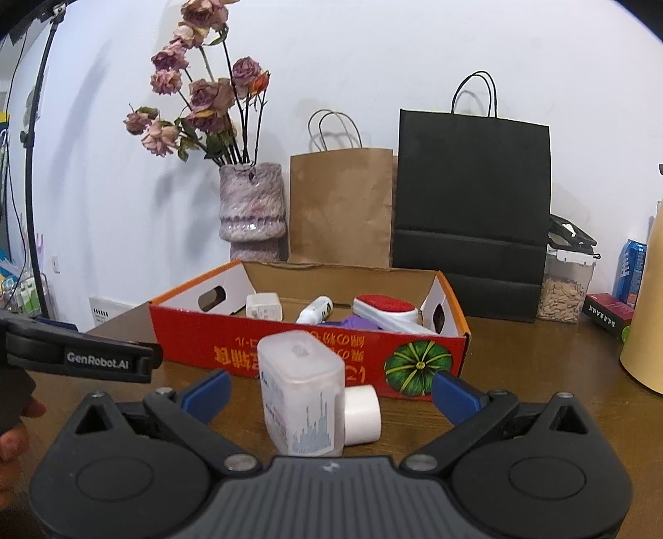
depth reading for pixel x=202, y=399 (centimetres) = 9.9
camera-nearest of pixel x=97, y=346 and pixel x=204, y=323 = pixel x=97, y=346
viewer distance to pixel x=205, y=107 (centimetres) = 39.6
camera-to-pixel x=263, y=195 distance (centimetres) = 53.0
pixel x=77, y=391 camera range (centimetres) = 24.3
